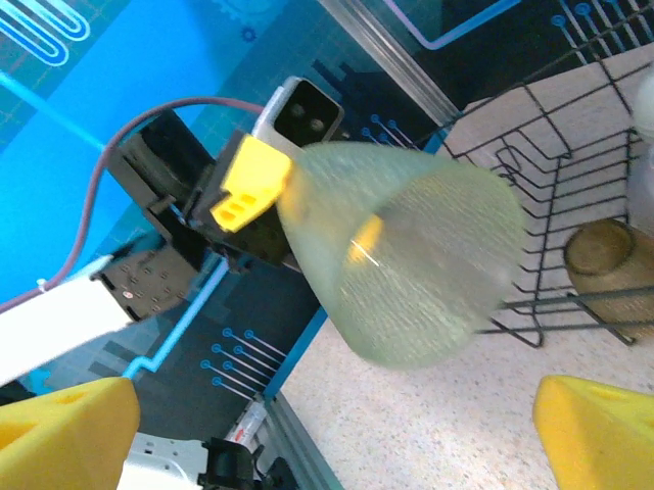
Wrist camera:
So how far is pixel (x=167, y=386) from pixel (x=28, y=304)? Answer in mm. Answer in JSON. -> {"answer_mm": 456}
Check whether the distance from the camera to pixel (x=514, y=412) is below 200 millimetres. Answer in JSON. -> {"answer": false}
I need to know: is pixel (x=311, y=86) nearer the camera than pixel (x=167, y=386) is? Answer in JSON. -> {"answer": true}
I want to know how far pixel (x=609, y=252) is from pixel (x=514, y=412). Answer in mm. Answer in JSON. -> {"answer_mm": 181}
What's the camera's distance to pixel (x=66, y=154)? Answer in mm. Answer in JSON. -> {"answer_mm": 651}
